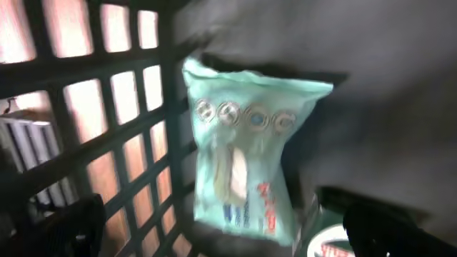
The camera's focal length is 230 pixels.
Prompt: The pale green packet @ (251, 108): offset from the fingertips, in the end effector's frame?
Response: 0.012 metres right, 0.028 metres up, 0.043 metres forward

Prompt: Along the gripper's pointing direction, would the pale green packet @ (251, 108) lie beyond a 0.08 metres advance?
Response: no

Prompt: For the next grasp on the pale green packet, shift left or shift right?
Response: right

